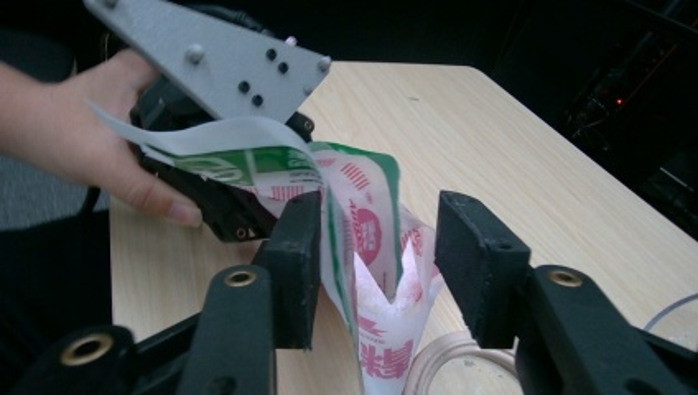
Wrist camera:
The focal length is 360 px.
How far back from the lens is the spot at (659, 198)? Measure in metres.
1.72
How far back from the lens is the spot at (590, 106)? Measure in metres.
1.74
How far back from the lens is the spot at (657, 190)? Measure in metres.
1.76
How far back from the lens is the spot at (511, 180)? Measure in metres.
0.43
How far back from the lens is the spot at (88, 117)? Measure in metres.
0.18
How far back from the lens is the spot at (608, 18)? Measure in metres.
1.23
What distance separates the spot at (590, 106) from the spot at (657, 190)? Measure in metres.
0.54
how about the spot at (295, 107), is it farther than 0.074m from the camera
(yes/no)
Yes
